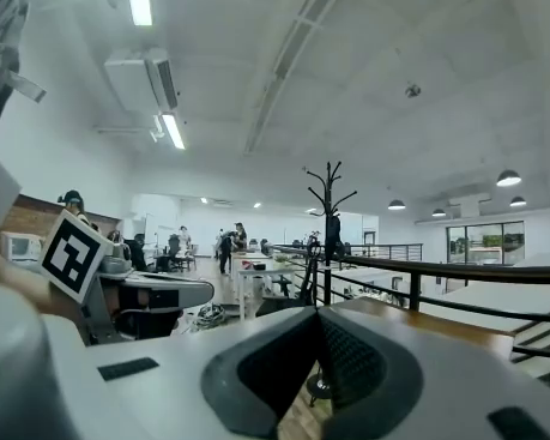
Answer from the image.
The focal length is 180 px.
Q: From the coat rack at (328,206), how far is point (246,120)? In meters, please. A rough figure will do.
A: Around 3.07 meters.
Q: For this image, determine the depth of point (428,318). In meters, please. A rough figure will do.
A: Around 0.65 meters.
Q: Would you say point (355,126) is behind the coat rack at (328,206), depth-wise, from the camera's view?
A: Yes.
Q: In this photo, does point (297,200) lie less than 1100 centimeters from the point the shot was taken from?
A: Yes.
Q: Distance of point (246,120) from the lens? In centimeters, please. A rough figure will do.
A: Around 342 centimeters.
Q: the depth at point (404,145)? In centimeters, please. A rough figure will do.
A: Around 332 centimeters.
